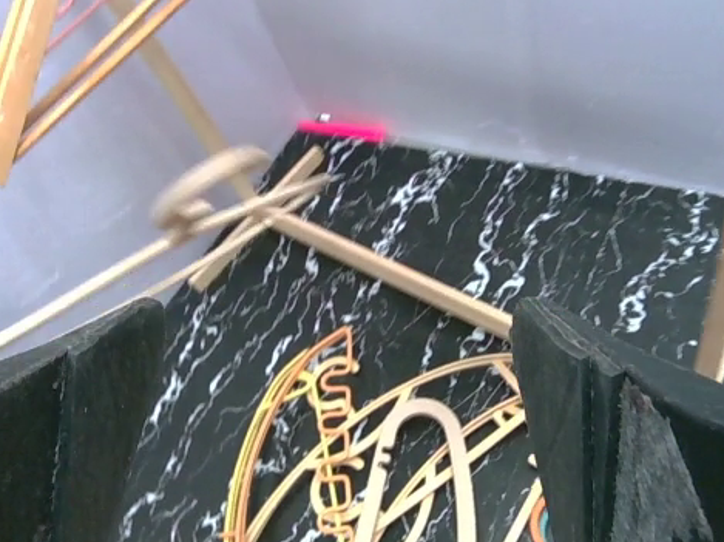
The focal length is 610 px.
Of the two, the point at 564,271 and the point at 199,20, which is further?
the point at 199,20

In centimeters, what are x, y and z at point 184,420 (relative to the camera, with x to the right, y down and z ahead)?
(-20.7, 17.4, 72.1)

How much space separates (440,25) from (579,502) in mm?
694

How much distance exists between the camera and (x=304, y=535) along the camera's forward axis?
1.969 feet

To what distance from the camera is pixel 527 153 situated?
0.788 m

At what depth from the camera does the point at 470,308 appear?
2.113ft

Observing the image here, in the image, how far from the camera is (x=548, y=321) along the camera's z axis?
0.125 metres

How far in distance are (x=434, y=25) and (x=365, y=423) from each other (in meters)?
0.470

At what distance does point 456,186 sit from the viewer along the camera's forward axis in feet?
2.636

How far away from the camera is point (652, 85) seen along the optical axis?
2.061 feet

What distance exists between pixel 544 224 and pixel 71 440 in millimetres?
681

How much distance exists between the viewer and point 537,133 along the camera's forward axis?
0.765 m

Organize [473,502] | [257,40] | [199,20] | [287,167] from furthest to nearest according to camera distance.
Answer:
[287,167]
[257,40]
[199,20]
[473,502]

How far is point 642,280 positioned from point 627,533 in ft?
2.003

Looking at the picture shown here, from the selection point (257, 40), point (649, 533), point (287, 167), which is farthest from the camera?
point (287, 167)

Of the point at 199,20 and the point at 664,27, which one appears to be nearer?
the point at 664,27

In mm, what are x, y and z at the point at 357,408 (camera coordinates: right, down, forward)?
(-5, 147, 660)

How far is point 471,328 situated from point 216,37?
0.517m

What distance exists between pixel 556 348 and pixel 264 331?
0.665 meters

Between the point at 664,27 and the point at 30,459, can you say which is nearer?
the point at 30,459

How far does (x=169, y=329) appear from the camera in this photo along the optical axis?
813 mm

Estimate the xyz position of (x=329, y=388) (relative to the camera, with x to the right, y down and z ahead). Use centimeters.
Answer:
(-3.5, 12.7, 67.0)

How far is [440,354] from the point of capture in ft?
2.189
